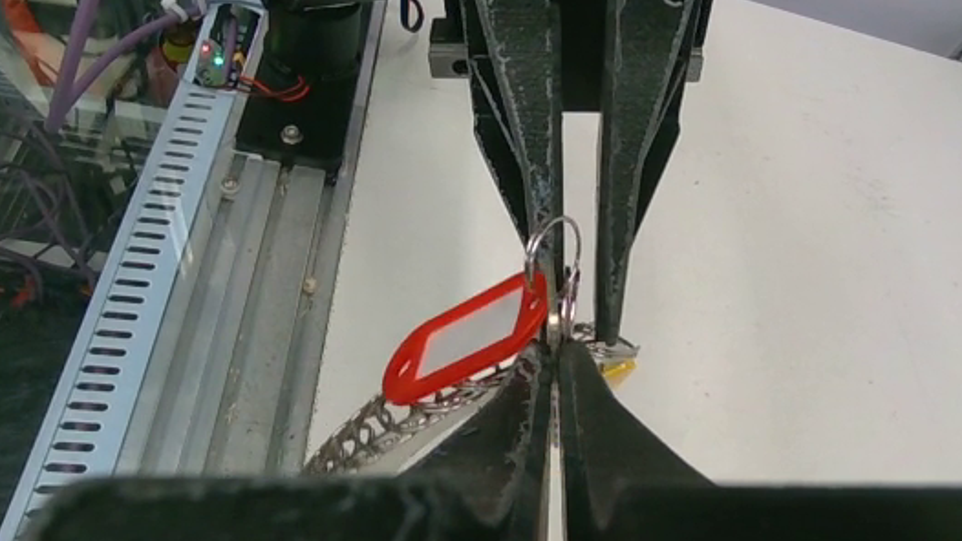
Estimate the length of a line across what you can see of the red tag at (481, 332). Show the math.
Physical size ≈ 4.0 cm
Opposite edges: (383, 385), (546, 298)
Apparent size = √((546 − 383)² + (385 − 298)²) = 185 px
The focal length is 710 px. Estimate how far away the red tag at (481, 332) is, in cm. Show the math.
Distance from the camera = focal length × physical size / apparent size = 710 × 4.0 / 185 = 15.4 cm
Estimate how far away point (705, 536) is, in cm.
3.3
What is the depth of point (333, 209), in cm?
48.0
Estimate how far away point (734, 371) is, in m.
0.506
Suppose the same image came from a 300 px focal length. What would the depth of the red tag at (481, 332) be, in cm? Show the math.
Distance from the camera = focal length × physical size / apparent size = 300 × 4.0 / 185 = 6.5 cm
